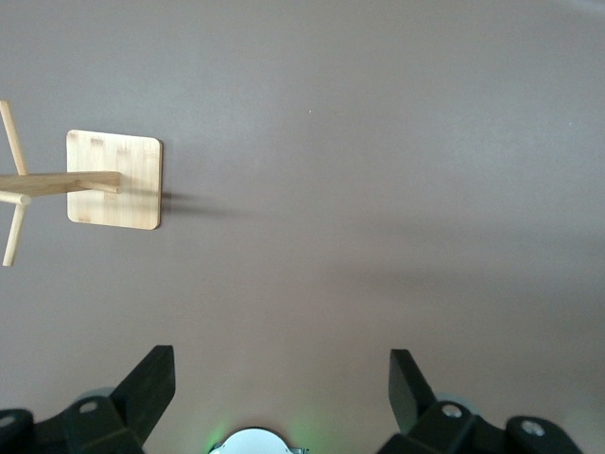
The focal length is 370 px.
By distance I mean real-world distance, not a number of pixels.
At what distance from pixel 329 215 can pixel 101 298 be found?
45.6 cm

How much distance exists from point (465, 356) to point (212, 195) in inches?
22.60

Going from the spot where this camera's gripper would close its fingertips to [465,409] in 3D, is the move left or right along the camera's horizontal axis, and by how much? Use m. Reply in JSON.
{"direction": "right", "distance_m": 0.058}

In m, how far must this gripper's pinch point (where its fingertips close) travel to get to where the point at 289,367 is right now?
0.587

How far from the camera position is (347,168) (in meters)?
0.649

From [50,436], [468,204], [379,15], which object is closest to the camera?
[50,436]

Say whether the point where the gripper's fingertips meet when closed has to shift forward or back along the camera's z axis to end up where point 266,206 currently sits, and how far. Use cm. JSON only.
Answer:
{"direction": "forward", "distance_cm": 49.5}

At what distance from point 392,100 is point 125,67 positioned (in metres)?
0.459

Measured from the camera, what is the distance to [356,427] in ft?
2.423

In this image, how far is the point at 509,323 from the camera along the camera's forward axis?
0.703 m

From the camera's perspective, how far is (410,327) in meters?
0.702

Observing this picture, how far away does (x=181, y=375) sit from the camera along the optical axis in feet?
2.347

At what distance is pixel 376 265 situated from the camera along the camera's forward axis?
680 millimetres

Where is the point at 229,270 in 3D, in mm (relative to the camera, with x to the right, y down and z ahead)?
(-141, 74, 680)

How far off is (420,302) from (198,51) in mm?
597

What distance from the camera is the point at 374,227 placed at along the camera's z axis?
0.667m

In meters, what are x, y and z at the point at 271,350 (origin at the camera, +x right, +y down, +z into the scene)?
(-0.065, 0.231, 0.708)

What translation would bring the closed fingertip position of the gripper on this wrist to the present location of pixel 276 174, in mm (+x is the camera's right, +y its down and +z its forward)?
(-41, -162, 485)

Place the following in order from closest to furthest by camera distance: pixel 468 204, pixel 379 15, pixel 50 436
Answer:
1. pixel 50 436
2. pixel 379 15
3. pixel 468 204

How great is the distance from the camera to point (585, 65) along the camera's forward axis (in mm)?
622

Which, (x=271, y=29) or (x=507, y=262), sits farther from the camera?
(x=507, y=262)

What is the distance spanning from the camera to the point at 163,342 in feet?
2.308

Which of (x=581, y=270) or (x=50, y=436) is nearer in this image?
(x=50, y=436)

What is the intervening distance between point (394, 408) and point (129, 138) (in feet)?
2.081

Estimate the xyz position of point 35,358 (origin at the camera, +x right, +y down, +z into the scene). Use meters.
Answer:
(-0.526, 0.249, 0.707)

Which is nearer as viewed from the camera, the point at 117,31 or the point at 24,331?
the point at 117,31

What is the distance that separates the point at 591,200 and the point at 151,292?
82.8 centimetres
